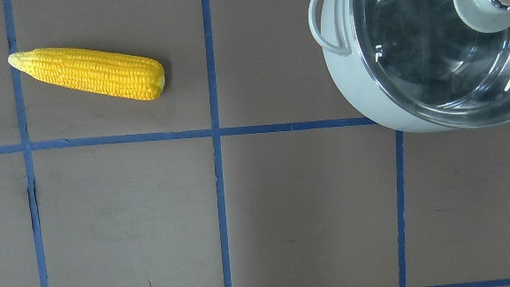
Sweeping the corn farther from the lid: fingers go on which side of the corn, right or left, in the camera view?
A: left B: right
B
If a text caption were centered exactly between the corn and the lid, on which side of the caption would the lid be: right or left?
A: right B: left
A
